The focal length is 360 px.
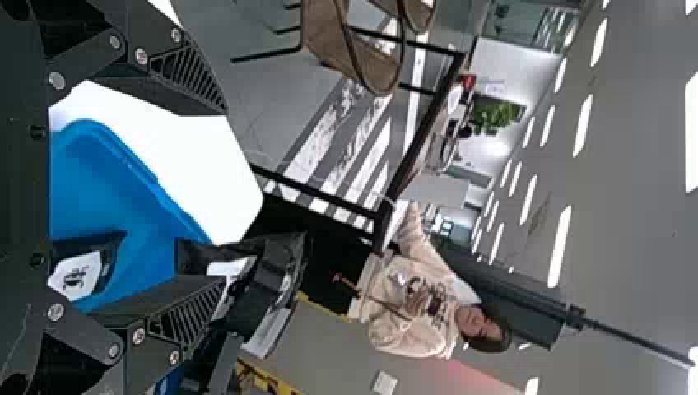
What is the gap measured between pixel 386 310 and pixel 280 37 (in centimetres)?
153.6

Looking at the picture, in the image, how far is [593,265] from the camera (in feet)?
12.57

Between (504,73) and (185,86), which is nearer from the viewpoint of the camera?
(185,86)

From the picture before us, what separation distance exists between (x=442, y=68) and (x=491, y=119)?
10.788 feet

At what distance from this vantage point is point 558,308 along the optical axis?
67.91 inches

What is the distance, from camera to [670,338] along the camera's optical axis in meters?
2.42

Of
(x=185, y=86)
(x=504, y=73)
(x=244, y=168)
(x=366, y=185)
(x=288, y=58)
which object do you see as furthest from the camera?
(x=504, y=73)

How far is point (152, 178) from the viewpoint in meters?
0.42

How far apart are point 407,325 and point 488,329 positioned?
0.35 m

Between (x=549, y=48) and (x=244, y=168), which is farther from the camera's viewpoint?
(x=549, y=48)

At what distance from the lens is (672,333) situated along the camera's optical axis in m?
2.41

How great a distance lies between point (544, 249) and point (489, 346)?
15.435 feet

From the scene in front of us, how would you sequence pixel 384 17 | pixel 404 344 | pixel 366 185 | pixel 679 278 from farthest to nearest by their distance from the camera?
1. pixel 366 185
2. pixel 384 17
3. pixel 679 278
4. pixel 404 344

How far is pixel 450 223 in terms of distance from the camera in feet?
32.48

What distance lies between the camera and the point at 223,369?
288 millimetres

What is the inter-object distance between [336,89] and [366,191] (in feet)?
7.52

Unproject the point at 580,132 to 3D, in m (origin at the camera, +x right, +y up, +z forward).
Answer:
(3.783, 1.047, 5.795)

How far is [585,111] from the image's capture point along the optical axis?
599.5cm

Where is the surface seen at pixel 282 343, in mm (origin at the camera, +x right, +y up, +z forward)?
(-464, -1017, 2453)

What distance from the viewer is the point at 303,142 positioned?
2.69 metres

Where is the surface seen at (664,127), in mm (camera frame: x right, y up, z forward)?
(3080, 673, 3453)

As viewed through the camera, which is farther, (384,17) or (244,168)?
(384,17)

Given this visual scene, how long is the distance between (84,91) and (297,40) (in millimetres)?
1921
